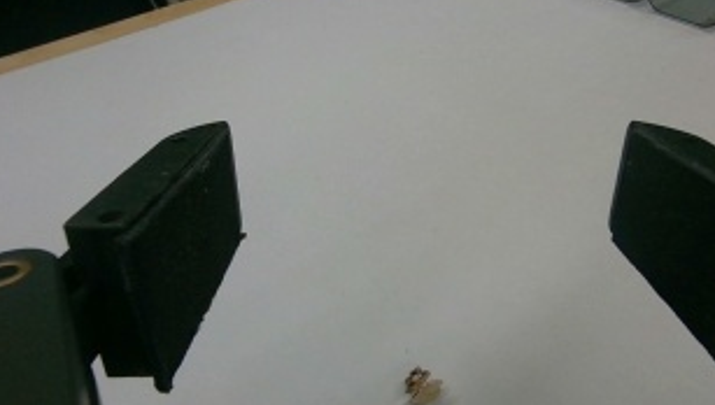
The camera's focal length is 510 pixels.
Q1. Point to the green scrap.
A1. I can't see the green scrap here.

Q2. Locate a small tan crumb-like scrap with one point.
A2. (422, 387)

